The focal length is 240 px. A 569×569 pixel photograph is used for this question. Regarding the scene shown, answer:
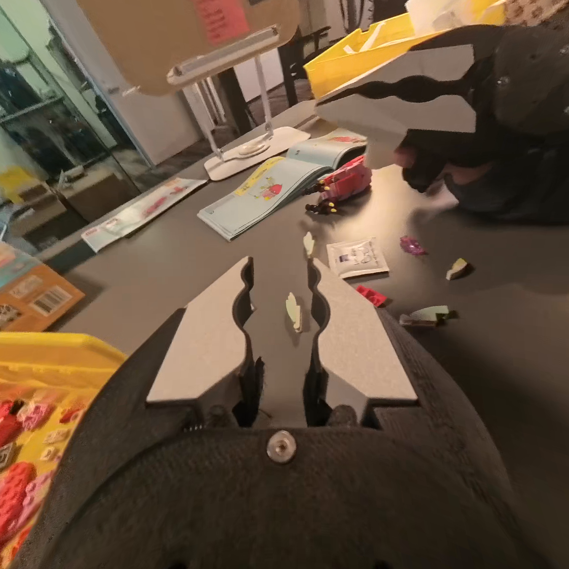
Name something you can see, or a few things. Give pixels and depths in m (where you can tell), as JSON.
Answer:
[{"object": "yellow bin", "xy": [46, 354], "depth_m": 0.118}, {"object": "dark table", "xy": [172, 265], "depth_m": 0.318}, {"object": "white sachet", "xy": [357, 257], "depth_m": 0.230}, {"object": "open booklet", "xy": [277, 197], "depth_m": 0.345}, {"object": "pink-red brick model", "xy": [344, 181], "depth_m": 0.287}, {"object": "red wedge plate", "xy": [371, 295]}]

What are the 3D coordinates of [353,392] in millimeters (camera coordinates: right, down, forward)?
(19, 29, 65)

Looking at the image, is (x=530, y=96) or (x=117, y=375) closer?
(x=117, y=375)

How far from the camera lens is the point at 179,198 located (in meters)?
0.459

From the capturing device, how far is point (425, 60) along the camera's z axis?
0.156 metres

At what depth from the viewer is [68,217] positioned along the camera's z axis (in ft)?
7.436

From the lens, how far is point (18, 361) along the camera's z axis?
5.37 inches

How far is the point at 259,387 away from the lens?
17.4cm

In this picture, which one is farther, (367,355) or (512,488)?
(512,488)

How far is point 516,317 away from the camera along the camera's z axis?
0.158 m

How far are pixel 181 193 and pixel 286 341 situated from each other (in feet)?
1.366

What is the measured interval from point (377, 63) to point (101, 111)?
5722mm

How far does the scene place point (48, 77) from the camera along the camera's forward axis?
3.694 metres

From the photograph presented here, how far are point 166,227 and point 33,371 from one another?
30.1 centimetres

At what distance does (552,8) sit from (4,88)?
6359mm

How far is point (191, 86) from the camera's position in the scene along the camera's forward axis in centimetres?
331.9

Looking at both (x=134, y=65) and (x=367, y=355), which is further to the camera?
(x=134, y=65)

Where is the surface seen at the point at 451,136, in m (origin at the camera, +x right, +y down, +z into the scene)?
(0.107, -0.094, 0.152)
